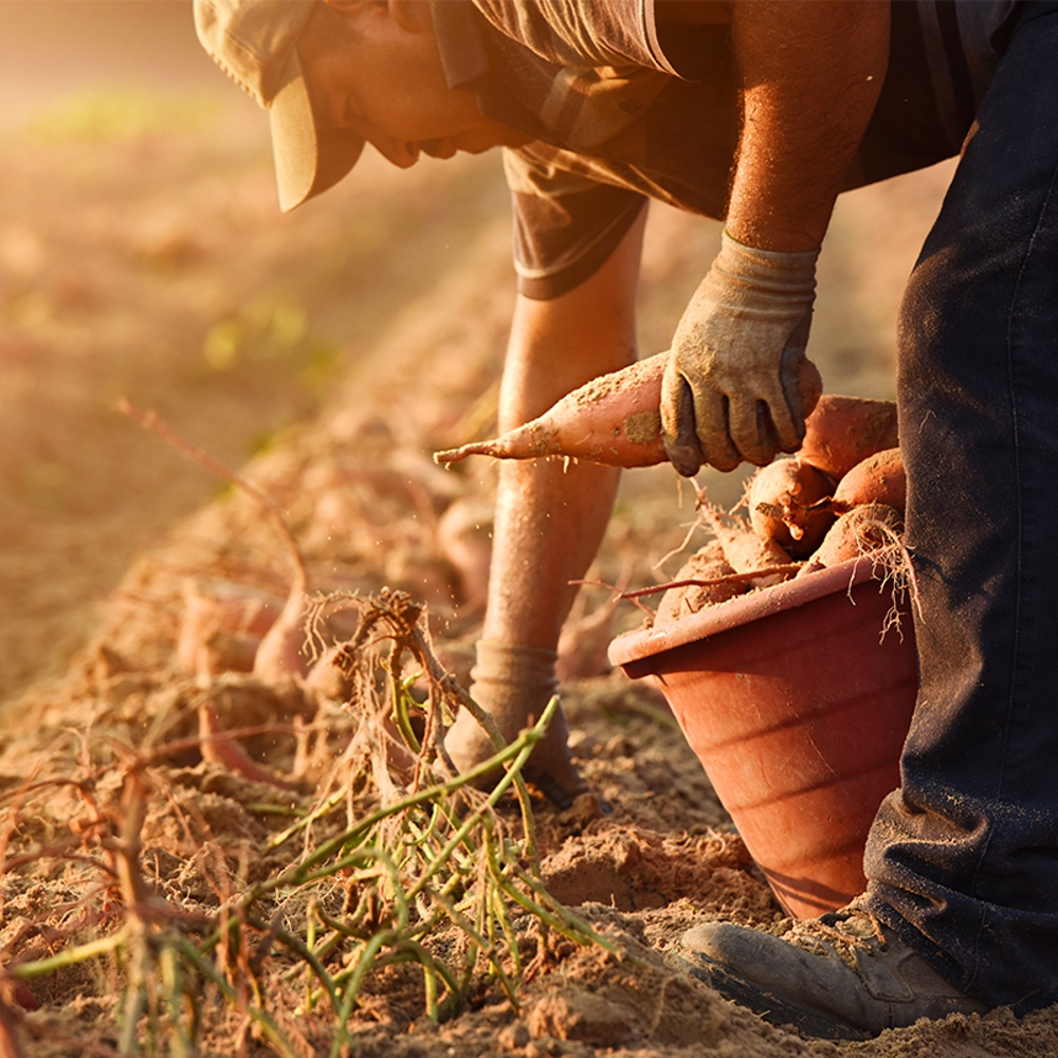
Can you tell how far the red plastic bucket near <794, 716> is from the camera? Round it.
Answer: approximately 142 centimetres
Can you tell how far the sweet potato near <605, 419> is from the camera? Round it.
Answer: approximately 149 centimetres
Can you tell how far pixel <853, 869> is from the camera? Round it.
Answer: approximately 146 centimetres
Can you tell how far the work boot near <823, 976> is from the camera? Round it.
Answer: approximately 131 centimetres
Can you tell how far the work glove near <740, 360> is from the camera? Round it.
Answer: approximately 141 centimetres
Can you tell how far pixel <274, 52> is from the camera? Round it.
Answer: approximately 156 centimetres
